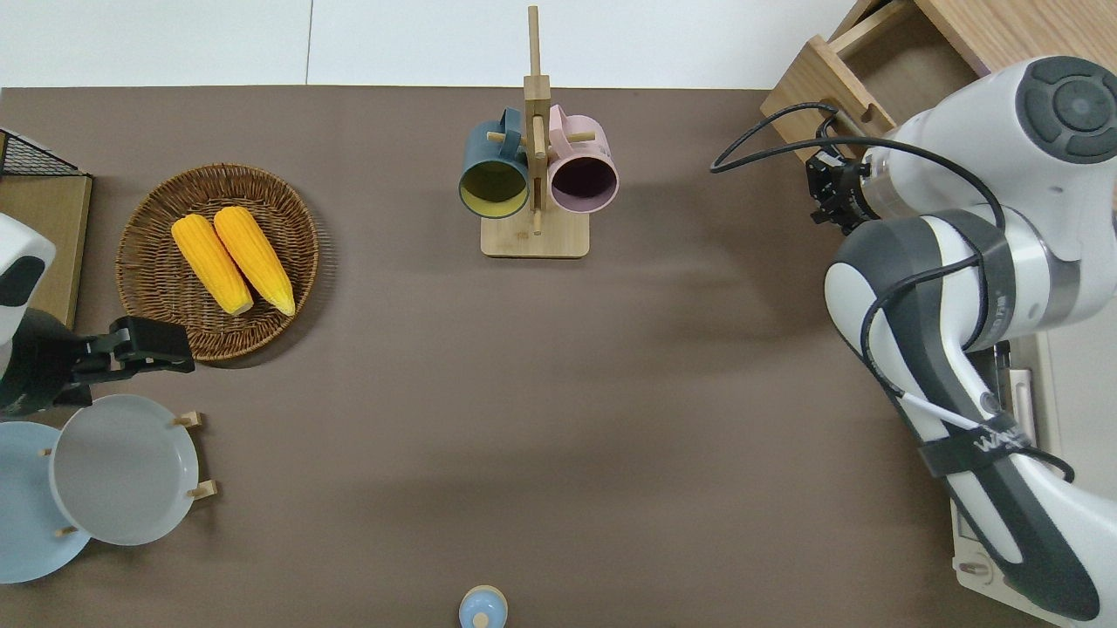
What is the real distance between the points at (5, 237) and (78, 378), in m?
0.128
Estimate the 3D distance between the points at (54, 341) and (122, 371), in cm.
6.4
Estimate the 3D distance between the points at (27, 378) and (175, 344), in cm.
10.3
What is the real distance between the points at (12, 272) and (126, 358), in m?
0.134
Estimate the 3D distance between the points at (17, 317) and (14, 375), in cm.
3.9
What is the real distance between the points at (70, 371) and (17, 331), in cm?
4.5
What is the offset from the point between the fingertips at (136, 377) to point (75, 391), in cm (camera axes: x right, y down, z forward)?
-4.1, 1.0, -1.5
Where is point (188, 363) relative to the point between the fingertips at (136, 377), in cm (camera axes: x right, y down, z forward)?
5.1, -1.3, -1.2
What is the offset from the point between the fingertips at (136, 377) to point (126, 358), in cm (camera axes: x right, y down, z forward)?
3.6, -2.0, -6.2
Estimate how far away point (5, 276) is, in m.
0.338
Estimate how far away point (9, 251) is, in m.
0.341
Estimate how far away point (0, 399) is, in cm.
36.5
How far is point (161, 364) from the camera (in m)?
0.474
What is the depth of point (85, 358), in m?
0.416
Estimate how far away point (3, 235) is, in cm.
34.3
